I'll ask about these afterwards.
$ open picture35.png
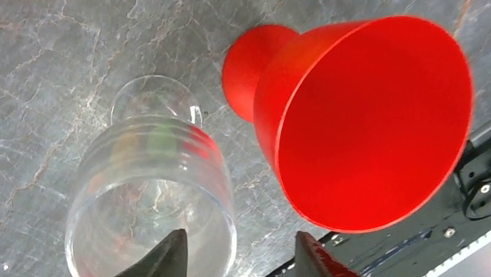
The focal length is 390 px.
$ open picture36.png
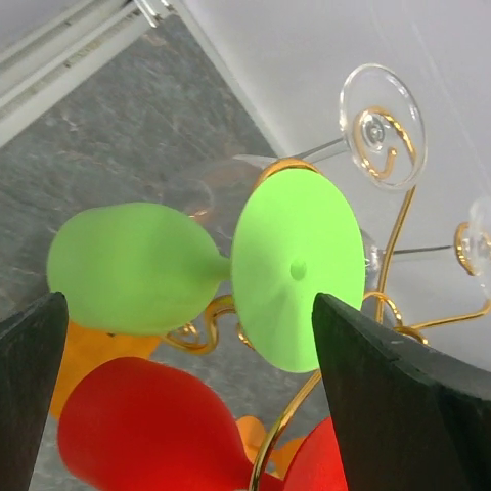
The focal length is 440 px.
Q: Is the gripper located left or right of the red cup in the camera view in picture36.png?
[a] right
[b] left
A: [a]
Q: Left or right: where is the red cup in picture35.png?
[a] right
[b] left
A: [a]
